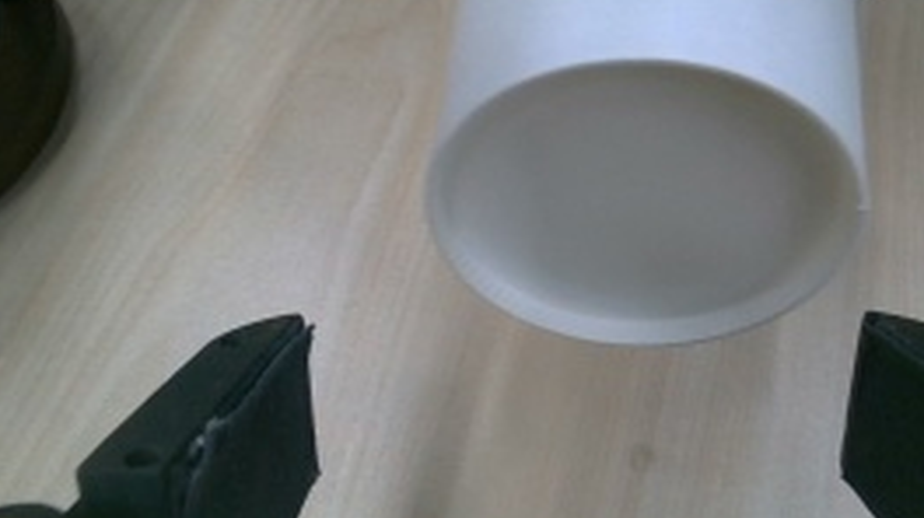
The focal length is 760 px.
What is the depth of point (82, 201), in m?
0.174
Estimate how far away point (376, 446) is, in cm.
16.1
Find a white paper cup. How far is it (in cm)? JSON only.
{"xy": [649, 183], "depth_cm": 9.5}
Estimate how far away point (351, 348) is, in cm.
16.9
